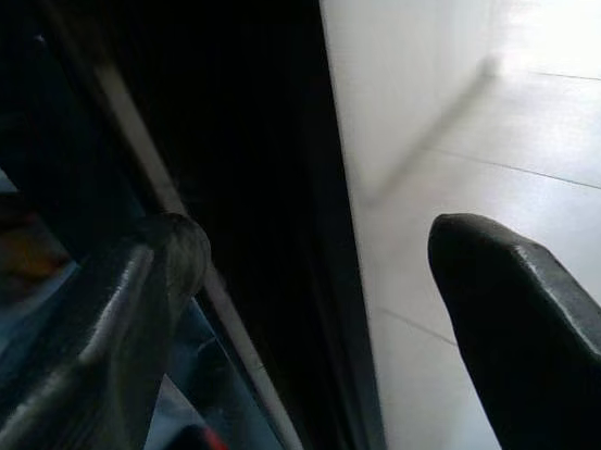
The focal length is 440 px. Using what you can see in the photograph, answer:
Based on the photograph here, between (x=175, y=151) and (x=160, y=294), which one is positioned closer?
(x=160, y=294)

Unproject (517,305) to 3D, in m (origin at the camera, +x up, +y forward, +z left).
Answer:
(-0.013, 0.070, -0.035)

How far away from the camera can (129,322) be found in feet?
0.21

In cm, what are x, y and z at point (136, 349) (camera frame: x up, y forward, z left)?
(-1.9, 6.7, 2.5)

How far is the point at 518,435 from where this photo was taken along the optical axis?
2.82 inches

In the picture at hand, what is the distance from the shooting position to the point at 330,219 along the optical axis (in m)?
0.12

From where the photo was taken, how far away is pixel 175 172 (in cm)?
10.2

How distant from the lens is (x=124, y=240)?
76 mm

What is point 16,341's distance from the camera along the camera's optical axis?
2.27 inches

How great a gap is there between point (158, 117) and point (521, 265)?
0.08m

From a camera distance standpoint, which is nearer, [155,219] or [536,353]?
[536,353]

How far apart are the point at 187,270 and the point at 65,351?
38mm

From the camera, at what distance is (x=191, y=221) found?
0.337 feet

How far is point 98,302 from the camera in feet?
0.20

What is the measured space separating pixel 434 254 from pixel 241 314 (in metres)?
0.06

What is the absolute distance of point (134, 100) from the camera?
0.09 m

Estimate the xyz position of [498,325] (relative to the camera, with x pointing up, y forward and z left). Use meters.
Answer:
(-0.017, 0.076, -0.034)

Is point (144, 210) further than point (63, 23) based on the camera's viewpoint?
Yes

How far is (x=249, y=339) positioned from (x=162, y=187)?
2.40 inches
